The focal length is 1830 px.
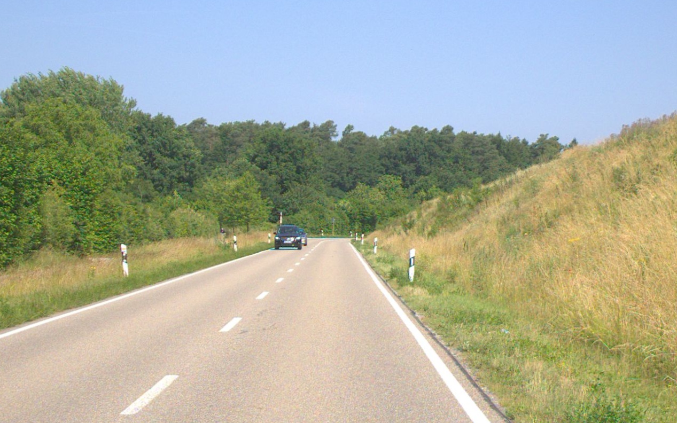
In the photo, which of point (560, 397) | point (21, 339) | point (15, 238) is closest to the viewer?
point (560, 397)

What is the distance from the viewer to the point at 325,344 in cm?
2348

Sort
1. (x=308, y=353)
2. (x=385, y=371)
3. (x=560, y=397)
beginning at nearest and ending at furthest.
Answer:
(x=560, y=397)
(x=385, y=371)
(x=308, y=353)

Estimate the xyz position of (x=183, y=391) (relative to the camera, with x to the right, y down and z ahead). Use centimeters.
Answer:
(-140, 163, 1659)

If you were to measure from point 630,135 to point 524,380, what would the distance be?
49.9m

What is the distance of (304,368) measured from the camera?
772 inches

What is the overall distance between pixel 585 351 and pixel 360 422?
8.98 metres

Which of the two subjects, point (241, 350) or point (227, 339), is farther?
point (227, 339)

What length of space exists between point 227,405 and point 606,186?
132ft

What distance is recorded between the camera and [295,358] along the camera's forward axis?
2115 centimetres

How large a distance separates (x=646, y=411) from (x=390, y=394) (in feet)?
9.85

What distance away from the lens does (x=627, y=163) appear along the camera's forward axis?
58132mm

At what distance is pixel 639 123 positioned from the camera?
6687 centimetres

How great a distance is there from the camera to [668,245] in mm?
27246

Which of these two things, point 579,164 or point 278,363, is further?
point 579,164

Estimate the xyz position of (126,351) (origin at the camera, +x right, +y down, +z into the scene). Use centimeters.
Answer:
(-254, 167, 2203)

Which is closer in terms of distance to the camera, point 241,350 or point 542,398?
point 542,398

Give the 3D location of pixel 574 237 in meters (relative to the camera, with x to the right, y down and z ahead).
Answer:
(5.67, 0.63, 43.93)

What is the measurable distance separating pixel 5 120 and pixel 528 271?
116 ft

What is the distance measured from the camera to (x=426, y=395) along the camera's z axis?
1650 centimetres

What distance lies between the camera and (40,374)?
18.5m

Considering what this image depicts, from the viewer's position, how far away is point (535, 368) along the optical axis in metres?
19.0

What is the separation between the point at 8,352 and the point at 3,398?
18.8 feet
